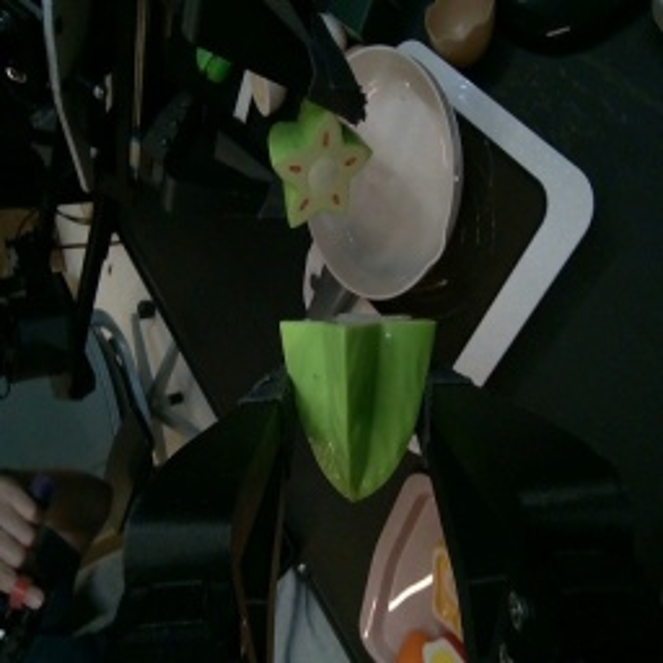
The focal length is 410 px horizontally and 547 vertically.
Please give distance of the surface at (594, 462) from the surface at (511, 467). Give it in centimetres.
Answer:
1.5
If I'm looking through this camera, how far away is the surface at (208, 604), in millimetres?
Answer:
69
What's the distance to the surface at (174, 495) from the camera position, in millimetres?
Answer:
76
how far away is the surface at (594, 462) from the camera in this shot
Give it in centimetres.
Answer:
7.6
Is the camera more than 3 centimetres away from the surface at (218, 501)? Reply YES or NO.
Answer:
YES.
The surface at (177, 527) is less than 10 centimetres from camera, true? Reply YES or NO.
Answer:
YES.
